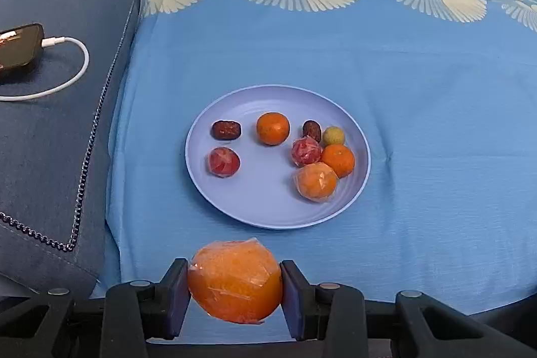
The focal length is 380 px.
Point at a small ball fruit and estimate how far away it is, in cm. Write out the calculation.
Position in the image: (316, 180)
Endpoints: (301, 195), (330, 166)
Span in pixels = sqrt((330 - 301)^2 + (195 - 166)^2) = 41 px
Actual span: about 4.0 cm
Distance from the camera = focal length * actual span / span in pixels = 380 * 4.0 / 41 = 37.1 cm
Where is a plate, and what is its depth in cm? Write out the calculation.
Position in the image: (260, 196)
Endpoints: (185, 156), (369, 156)
Span in pixels = 369 - 185 = 184 px
Actual span: about 19.9 cm
Distance from the camera = focal length * actual span / span in pixels = 380 * 19.9 / 184 = 41.1 cm
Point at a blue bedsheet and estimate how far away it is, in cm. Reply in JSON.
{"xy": [478, 117], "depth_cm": 45.1}
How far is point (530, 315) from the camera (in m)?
0.305
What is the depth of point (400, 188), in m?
0.388
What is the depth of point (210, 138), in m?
0.426
